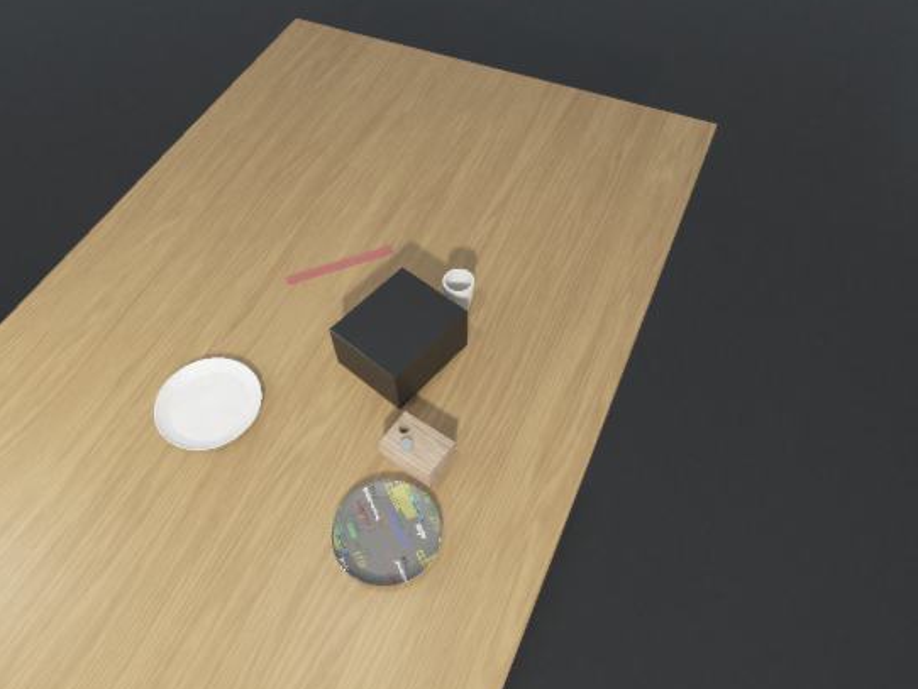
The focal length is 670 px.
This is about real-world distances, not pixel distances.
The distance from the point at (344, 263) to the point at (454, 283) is 202 mm.
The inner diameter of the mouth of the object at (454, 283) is 41 mm.
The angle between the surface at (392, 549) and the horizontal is 0°.
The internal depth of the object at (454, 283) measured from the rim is 67 mm.
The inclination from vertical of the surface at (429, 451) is 90°.
